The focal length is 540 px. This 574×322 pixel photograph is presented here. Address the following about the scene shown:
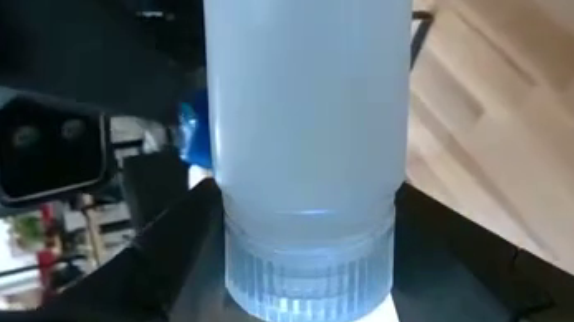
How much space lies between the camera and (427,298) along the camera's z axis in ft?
0.285

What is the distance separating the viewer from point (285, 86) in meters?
0.085

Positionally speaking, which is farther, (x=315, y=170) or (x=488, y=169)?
(x=488, y=169)

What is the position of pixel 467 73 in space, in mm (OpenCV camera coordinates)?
(147, -72, 438)

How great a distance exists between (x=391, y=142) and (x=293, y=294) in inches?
1.26

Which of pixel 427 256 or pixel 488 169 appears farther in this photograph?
pixel 488 169

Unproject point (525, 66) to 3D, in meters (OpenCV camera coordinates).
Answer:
(0.171, -0.068, 0.387)

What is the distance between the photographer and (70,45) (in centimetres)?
12.6

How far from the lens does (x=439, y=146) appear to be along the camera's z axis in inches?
19.08

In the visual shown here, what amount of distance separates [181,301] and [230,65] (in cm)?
4.0

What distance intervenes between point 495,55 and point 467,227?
1.183 ft

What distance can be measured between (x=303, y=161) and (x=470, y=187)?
0.400m

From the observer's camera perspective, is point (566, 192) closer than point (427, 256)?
No

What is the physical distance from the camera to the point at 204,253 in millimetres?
78

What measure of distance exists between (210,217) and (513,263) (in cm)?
4.5

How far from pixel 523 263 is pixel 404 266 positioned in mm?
24

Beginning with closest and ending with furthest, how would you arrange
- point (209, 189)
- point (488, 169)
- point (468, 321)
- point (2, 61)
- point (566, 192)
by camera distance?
point (468, 321) < point (209, 189) < point (2, 61) < point (566, 192) < point (488, 169)

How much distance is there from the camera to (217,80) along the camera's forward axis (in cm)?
9.0

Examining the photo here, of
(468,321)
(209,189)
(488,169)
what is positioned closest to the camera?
(468,321)

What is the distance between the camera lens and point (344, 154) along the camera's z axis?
9.0 cm

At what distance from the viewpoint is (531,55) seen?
38.1cm

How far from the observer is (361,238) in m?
0.097

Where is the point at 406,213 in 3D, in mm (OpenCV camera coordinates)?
(20, 9, 93)
